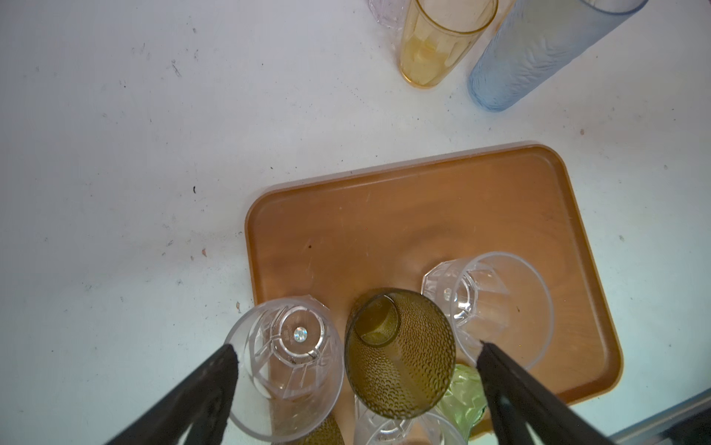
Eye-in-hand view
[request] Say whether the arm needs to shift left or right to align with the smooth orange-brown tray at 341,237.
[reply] left
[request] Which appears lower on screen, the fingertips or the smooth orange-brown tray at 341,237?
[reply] the fingertips
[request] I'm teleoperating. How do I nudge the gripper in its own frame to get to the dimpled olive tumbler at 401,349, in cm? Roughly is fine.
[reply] 4 centimeters to the right; 12 centimeters down; 10 centimeters forward
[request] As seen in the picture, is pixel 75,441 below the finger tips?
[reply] yes
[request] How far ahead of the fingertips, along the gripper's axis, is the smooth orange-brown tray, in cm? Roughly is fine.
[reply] 17 centimeters
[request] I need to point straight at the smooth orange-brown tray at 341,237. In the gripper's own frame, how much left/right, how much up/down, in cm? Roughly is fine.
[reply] 1 centimeter to the left, 5 centimeters down
